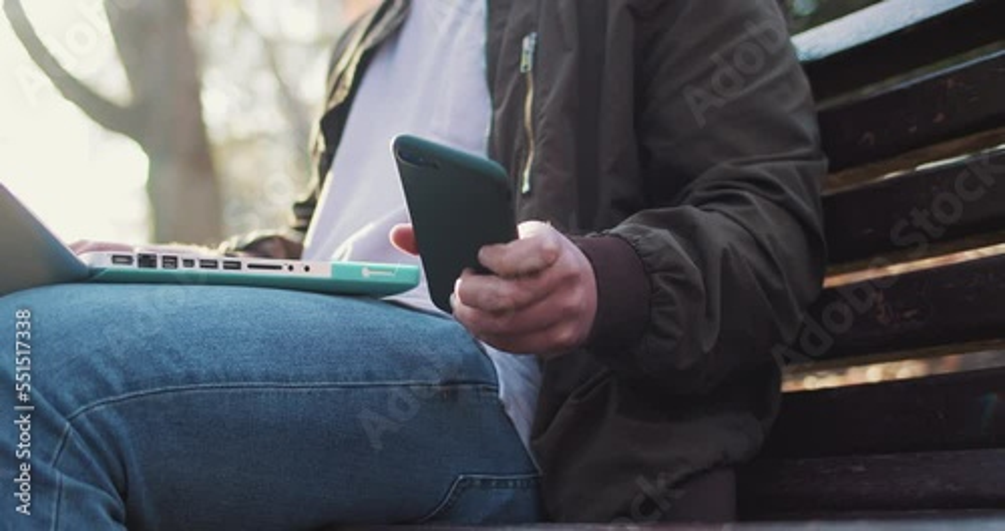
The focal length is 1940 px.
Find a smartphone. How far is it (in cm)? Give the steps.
Position in the image: (453, 210)
Edges: (437, 143), (451, 310)
Size in pixels = sqrt((451 - 437)^2 + (310 - 143)^2) = 168 px
Physical size ≈ 12.0 cm
Depth = focal length * physical size / size in pixels = 1940 * 12.0 / 168 = 138.6 cm
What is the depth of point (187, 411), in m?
1.454
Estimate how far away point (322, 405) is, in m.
1.515
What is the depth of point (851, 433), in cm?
166.0
